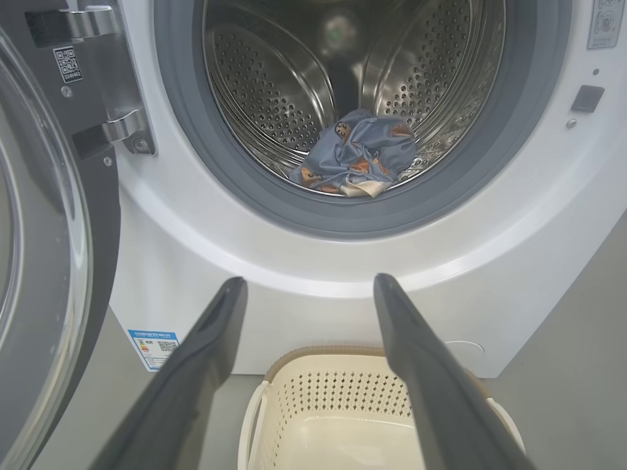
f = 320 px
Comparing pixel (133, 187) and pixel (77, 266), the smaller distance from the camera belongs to pixel (77, 266).
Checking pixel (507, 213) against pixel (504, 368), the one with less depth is pixel (507, 213).
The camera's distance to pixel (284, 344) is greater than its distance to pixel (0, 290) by 11 inches.
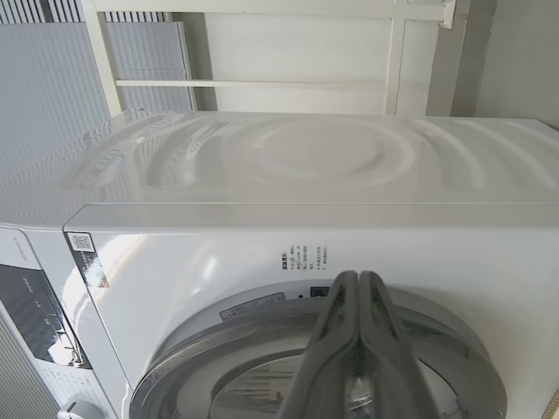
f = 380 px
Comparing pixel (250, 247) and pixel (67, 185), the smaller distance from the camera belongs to pixel (250, 247).
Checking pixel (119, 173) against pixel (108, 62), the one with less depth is pixel (119, 173).
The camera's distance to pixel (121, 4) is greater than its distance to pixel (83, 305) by 20 inches.
